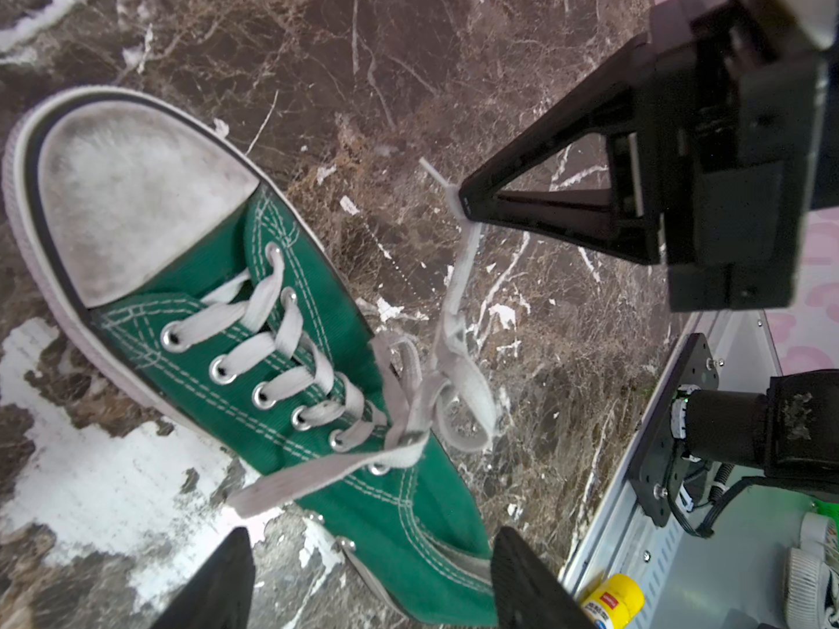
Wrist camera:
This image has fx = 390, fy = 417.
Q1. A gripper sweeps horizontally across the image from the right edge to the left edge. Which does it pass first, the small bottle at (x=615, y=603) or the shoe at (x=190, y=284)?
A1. the small bottle

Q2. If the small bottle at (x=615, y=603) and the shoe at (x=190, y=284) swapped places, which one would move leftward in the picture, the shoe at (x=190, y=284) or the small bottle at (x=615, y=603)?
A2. the small bottle

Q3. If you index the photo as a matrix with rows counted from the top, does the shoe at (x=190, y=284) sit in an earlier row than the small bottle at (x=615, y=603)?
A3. yes

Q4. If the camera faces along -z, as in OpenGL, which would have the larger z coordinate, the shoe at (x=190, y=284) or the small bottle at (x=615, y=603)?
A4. the shoe

